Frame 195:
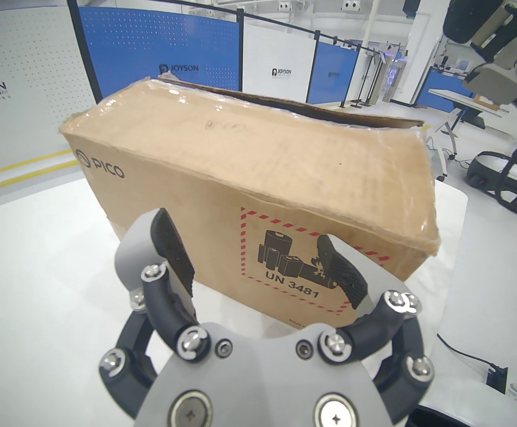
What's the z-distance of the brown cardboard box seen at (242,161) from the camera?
13.7 cm
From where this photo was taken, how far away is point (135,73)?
160.0 cm
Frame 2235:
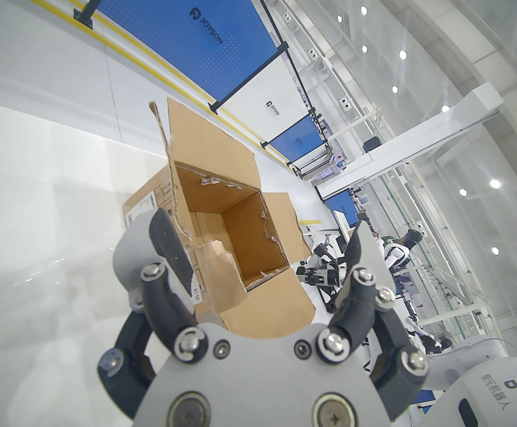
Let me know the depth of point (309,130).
381.7 cm
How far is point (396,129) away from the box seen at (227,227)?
784.6 cm
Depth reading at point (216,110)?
253.0 cm
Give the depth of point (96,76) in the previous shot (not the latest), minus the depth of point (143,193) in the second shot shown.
111.8 cm
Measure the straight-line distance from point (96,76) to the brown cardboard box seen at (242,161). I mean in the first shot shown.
214.9 cm
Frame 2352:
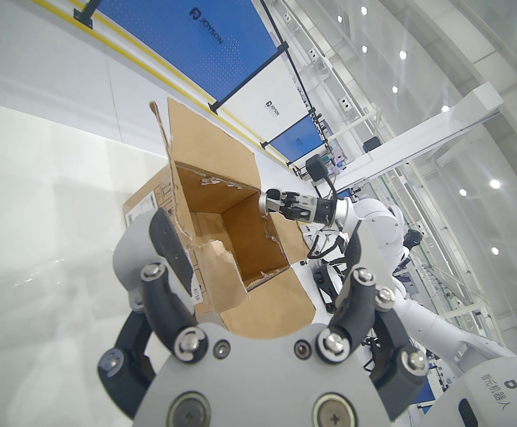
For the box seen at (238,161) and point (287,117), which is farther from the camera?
point (287,117)
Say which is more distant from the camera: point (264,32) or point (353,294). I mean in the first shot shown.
point (264,32)
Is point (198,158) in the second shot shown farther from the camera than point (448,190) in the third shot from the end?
no
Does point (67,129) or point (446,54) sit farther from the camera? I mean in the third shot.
point (446,54)
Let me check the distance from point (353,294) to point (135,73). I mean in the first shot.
229.3 cm
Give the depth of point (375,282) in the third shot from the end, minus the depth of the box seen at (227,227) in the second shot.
-54.2 cm
